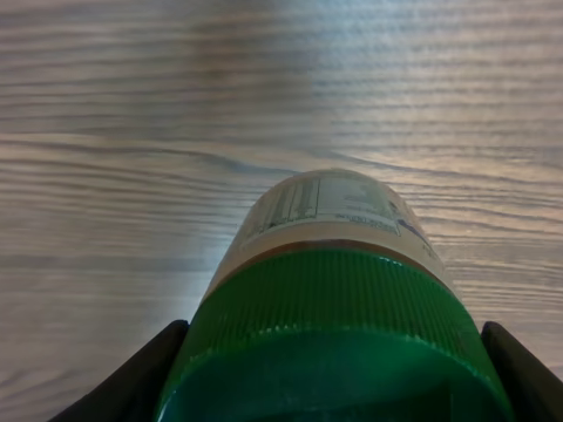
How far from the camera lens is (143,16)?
182 millimetres

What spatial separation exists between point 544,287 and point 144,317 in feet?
0.901

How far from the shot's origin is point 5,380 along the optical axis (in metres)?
0.274

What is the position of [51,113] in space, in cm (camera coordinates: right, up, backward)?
(-11.5, 4.9, -20.0)

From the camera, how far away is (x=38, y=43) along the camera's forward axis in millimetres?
187

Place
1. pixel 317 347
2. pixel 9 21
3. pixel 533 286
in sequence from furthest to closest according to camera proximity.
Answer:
pixel 533 286
pixel 9 21
pixel 317 347

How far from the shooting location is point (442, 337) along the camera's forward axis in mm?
61

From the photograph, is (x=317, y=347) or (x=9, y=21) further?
(x=9, y=21)

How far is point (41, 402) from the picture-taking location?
0.932 ft

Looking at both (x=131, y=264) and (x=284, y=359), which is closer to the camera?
(x=284, y=359)

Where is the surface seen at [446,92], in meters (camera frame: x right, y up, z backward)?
(0.088, 0.064, -0.197)

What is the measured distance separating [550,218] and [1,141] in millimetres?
319

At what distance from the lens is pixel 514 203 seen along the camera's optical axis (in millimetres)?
224

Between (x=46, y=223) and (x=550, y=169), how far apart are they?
29.6 centimetres

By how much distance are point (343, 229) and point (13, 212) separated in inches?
8.47

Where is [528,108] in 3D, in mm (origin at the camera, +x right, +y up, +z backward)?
(138, 57, -201)

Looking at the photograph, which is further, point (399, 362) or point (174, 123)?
point (174, 123)

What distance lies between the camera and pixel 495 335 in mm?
72

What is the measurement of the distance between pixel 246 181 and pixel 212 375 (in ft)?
0.521

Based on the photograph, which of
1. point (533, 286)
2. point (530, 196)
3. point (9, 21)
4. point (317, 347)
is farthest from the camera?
point (533, 286)

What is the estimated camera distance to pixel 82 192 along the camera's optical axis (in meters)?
0.218

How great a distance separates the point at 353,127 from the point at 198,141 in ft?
0.273

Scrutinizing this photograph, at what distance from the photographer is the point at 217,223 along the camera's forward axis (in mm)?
227
